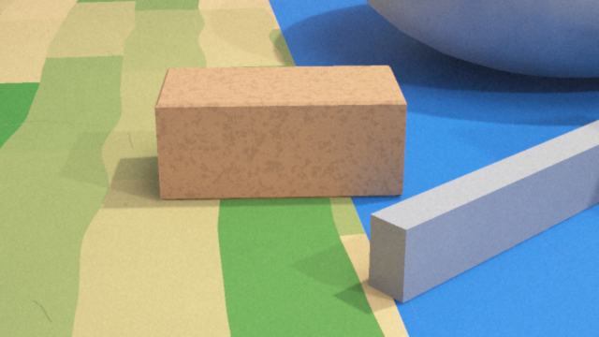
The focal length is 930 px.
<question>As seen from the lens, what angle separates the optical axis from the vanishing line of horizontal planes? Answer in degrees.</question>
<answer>22</answer>
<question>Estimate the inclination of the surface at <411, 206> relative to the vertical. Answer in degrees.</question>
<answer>90</answer>
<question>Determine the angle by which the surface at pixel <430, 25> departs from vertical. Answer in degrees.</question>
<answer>39</answer>
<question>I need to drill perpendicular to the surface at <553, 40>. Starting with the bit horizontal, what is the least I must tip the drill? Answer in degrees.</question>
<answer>39</answer>
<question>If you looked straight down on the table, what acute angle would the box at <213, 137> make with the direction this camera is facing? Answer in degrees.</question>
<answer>88</answer>
